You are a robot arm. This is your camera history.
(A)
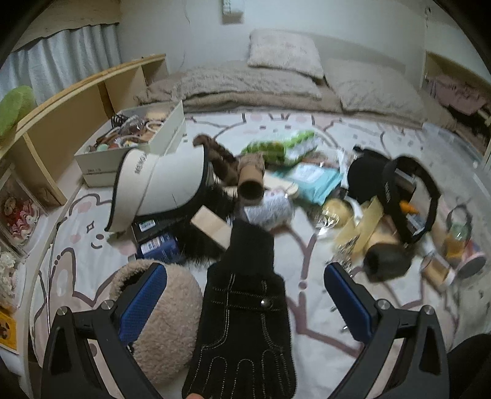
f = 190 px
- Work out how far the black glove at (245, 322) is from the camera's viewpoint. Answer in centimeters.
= 19
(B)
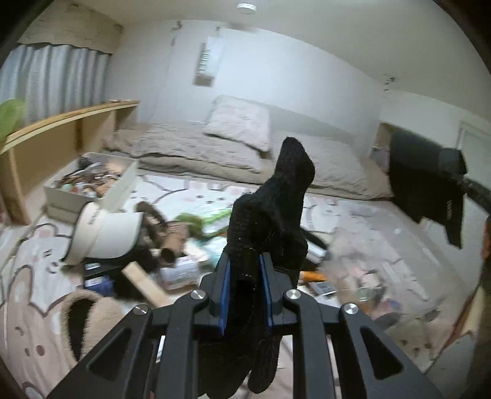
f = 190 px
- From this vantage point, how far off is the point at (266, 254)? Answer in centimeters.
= 11
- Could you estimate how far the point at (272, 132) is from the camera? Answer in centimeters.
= 118
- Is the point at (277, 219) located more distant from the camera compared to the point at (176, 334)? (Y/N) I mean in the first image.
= Y
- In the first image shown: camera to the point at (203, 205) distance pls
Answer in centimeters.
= 30
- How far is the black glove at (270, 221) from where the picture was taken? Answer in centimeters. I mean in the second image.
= 13
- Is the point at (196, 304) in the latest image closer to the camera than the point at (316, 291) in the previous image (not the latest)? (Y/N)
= Y
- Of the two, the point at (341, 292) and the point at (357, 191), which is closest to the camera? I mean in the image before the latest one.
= point at (341, 292)
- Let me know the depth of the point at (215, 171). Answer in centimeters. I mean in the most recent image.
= 90
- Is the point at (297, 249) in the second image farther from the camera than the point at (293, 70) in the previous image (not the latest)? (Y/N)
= N
